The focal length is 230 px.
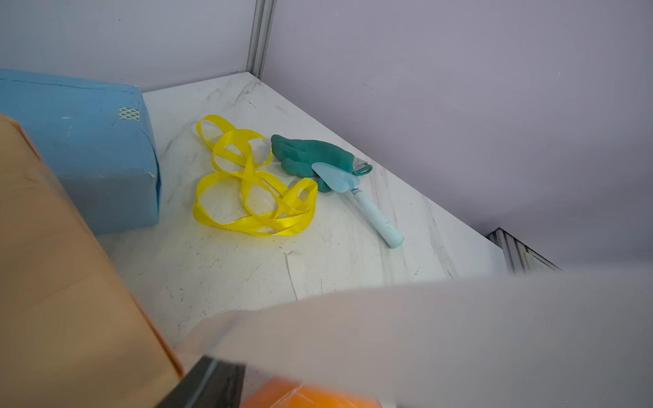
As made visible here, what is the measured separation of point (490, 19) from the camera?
0.39m

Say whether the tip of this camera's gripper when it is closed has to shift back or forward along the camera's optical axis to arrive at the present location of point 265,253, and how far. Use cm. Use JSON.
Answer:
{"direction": "forward", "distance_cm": 18.4}

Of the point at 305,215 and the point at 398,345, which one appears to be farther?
the point at 305,215

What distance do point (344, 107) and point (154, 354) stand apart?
1.887 ft

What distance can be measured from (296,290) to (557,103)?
0.54 m

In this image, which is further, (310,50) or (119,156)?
(310,50)

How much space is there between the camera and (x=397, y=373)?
3.36 inches

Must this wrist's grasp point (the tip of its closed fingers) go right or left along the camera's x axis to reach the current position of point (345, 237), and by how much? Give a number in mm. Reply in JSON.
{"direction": "right", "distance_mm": 36}

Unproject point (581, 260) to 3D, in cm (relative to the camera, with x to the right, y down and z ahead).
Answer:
(60.2, 12.8, 52.9)

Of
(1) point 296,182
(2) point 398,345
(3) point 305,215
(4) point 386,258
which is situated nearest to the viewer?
(2) point 398,345

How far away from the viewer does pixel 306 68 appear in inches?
22.29

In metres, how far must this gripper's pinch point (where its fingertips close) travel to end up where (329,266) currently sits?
0.21

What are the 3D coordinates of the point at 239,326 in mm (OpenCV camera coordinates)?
(-75, 107, 210)

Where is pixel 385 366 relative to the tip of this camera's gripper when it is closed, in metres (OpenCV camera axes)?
(0.045, 0.059, 0.067)

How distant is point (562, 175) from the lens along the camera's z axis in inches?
18.15

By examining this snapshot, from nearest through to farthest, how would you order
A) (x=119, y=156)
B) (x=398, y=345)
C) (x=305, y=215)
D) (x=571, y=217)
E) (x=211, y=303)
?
1. (x=398, y=345)
2. (x=119, y=156)
3. (x=211, y=303)
4. (x=305, y=215)
5. (x=571, y=217)

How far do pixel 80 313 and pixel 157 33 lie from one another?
0.45 meters

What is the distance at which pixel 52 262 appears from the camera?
0.302 ft

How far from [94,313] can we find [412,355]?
0.12m

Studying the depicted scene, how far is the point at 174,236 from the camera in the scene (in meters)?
0.25

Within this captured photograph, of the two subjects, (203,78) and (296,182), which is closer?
(296,182)

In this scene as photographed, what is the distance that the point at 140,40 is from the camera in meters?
0.36

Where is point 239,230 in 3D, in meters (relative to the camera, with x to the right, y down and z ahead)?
(-0.099, 0.033, 0.278)

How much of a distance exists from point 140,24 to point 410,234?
539mm

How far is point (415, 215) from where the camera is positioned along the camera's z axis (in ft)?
1.51

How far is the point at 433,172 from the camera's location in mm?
566

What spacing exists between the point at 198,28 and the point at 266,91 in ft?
0.53
